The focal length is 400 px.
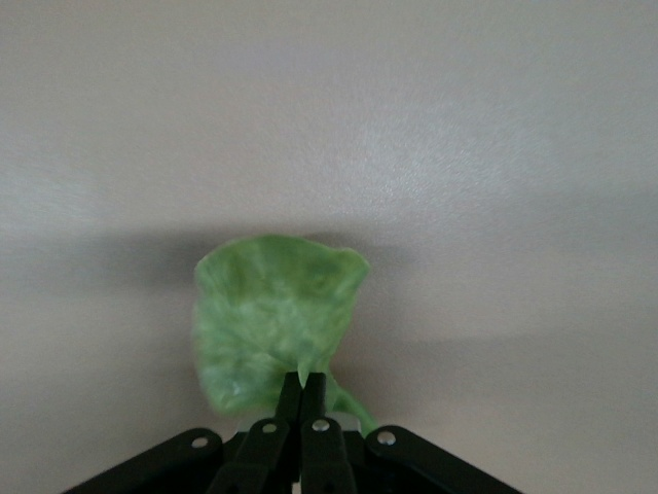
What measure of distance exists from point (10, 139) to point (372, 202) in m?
0.16

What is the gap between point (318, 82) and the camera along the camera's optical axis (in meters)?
0.17

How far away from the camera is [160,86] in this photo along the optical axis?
0.17 meters

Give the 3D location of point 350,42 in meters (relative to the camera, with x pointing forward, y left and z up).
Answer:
(0.172, -0.008, 0.089)

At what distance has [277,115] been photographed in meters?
0.17

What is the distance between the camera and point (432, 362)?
186mm

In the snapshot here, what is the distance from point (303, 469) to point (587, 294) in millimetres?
158

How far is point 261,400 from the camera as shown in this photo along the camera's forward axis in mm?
156

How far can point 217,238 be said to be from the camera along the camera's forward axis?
0.18m

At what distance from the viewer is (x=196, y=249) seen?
181 mm

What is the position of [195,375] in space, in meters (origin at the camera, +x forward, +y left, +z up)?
(0.188, 0.064, -0.060)

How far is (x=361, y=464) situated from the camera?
108mm

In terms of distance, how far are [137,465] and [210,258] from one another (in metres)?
0.08

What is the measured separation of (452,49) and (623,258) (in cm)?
12.3

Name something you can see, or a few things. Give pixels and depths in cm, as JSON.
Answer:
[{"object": "leaf", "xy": [272, 308], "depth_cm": 15.3}]
